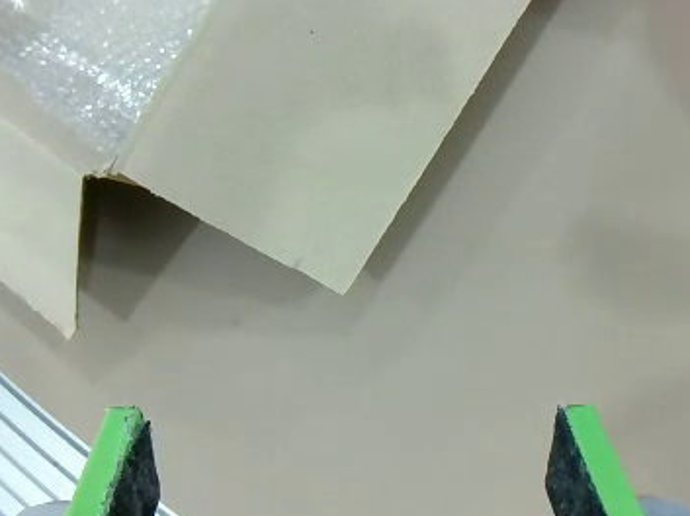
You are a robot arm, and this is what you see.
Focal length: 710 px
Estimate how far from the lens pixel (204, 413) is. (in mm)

approximately 402 millimeters

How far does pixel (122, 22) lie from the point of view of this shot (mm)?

approximately 412 millimeters

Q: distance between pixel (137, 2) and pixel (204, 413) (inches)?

approximately 10.0 inches

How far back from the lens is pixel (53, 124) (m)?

approximately 0.360 meters

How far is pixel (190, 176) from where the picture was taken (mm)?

approximately 317 millimeters

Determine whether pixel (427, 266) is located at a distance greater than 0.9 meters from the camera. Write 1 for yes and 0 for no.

0

